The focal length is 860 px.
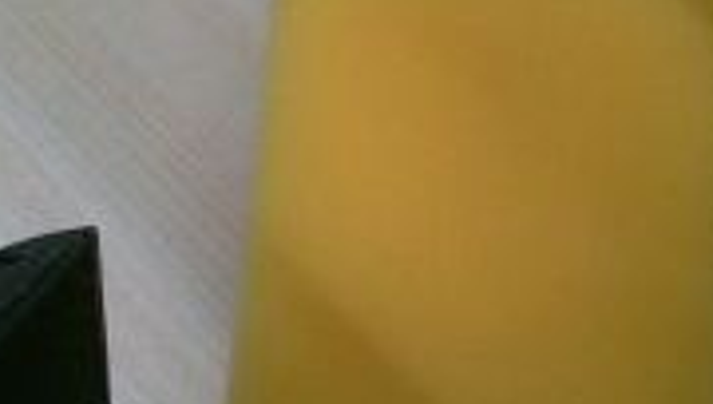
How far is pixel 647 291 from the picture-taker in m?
0.115

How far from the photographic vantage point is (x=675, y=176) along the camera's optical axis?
11.7 cm

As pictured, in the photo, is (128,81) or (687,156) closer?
(687,156)

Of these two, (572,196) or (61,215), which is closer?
(572,196)

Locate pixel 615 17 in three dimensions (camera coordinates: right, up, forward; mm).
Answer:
(37, 26, 122)

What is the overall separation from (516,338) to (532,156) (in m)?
0.025

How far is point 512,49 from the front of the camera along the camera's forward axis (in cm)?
12.2

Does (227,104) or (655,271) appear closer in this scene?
(655,271)

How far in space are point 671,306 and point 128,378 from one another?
92 mm

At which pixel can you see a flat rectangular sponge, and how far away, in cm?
[485, 283], 11.7 cm

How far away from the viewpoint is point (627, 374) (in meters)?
0.113

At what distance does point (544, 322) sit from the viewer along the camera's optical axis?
115 mm

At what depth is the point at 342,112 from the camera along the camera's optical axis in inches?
4.87

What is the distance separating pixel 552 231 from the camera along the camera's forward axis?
0.385ft

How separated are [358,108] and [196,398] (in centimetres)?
6.1

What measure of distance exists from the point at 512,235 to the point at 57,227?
0.280 feet

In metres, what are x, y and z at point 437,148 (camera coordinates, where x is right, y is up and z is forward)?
(0.012, 0.008, 0.121)

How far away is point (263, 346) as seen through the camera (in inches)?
4.70
